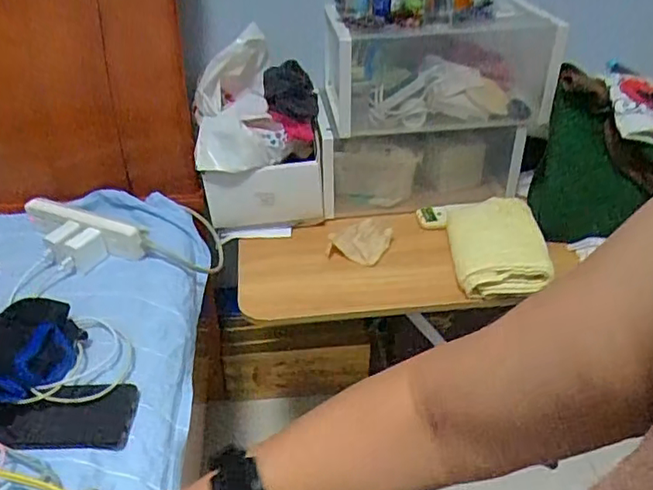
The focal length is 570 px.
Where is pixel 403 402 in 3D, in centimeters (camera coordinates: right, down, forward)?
(4.9, 10.0, 36.9)

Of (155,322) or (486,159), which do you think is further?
(486,159)

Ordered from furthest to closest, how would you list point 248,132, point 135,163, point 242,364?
point 242,364 > point 135,163 > point 248,132

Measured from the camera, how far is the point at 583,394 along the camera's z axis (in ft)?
0.98

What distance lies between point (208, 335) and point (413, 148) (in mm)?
566

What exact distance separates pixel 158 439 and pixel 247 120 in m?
0.51

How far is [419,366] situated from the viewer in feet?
1.22

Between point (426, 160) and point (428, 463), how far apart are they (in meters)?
0.69

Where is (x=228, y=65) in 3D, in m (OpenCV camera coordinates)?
(-0.158, -0.289, 0.915)

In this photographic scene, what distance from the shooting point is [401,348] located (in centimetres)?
125.9

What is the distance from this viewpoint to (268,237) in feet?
3.12

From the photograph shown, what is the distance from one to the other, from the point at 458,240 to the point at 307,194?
254mm

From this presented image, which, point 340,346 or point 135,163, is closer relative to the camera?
point 135,163

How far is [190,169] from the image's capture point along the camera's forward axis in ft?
3.29

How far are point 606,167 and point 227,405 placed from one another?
0.88 metres

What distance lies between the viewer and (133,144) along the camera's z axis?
0.96 meters

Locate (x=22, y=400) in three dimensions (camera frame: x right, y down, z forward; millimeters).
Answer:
(-326, 167, 594)

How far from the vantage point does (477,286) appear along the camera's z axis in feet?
2.62

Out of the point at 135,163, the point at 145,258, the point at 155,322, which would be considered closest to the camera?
the point at 155,322

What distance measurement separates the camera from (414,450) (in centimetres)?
36.5

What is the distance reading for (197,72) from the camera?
899 millimetres

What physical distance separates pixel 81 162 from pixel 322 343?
0.60 meters

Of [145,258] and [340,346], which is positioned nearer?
[145,258]
